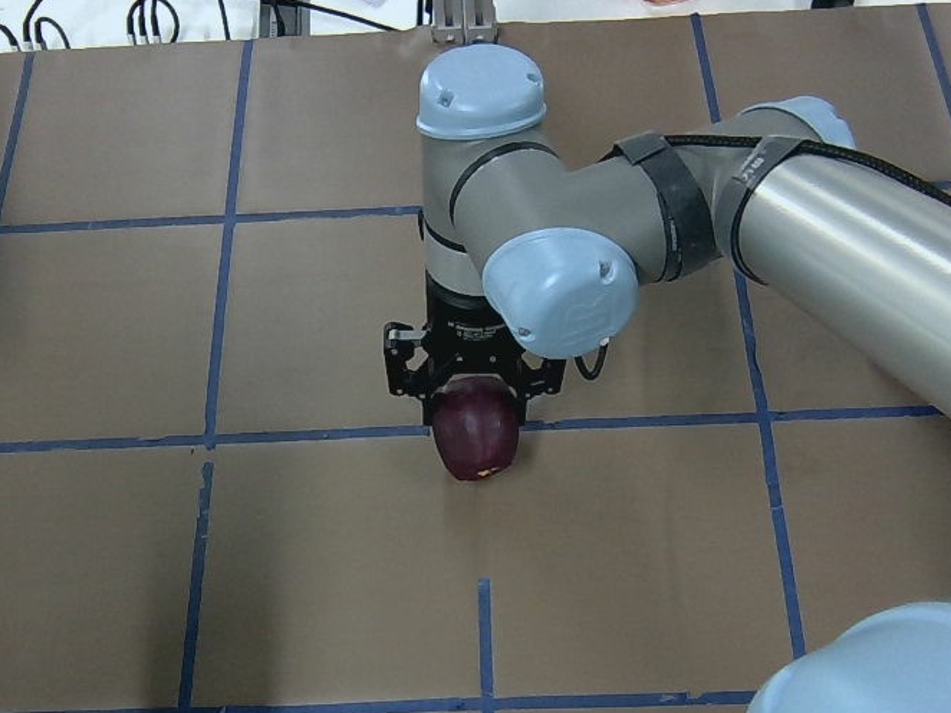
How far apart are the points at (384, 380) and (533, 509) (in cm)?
18.3
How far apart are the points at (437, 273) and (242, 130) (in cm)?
45.8
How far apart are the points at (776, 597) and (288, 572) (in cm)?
40.0
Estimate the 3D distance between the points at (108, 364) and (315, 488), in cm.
24.2
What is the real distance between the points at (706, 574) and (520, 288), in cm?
38.3
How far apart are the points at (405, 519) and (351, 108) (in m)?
0.458
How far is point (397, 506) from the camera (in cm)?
86.2
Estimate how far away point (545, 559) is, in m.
0.832
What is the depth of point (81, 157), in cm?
103.8
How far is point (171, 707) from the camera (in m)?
0.800
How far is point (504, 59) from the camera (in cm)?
59.3
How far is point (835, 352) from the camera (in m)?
0.899
